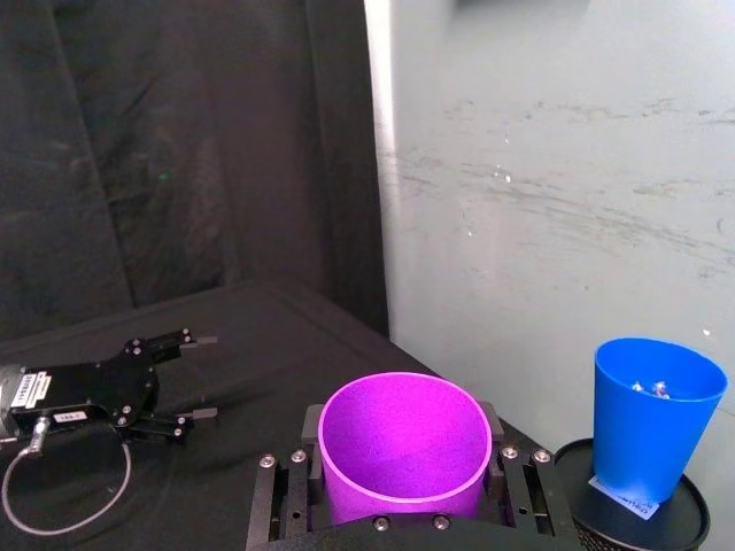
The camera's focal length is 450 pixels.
**What's the distance to pixel 94,191 from the camera position? Use a full sentence.**
Pixel 94,191 appears at a camera distance of 68.9 cm.

**Please tell me the depth of the blue cup as seen from the camera. Use a full sentence.**
The blue cup sits 23.0 cm from the camera.

